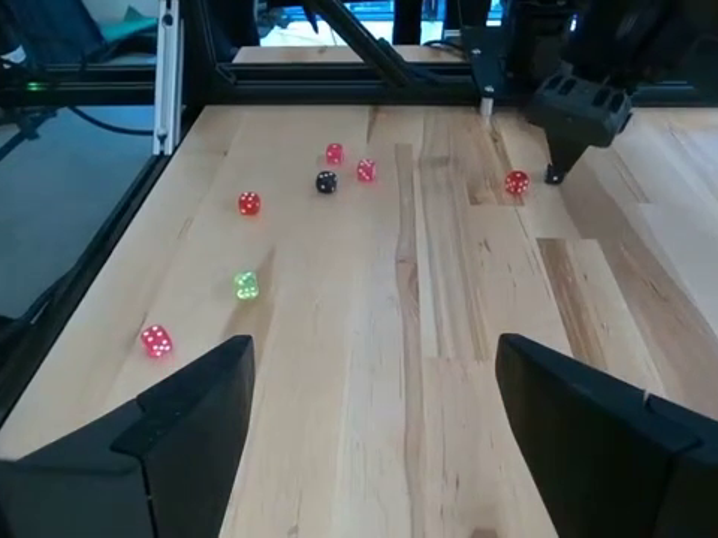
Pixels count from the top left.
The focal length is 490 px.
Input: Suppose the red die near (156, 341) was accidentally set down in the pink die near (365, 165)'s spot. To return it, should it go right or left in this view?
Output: Left.
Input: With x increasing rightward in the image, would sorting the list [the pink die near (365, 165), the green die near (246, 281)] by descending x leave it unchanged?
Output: Yes.
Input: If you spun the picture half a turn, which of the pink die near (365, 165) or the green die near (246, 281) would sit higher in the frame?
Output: The green die.
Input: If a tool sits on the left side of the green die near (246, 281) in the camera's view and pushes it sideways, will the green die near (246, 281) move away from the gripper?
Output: No.
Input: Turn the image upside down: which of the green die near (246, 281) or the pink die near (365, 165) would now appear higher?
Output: The green die.
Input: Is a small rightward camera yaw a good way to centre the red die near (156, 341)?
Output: No.
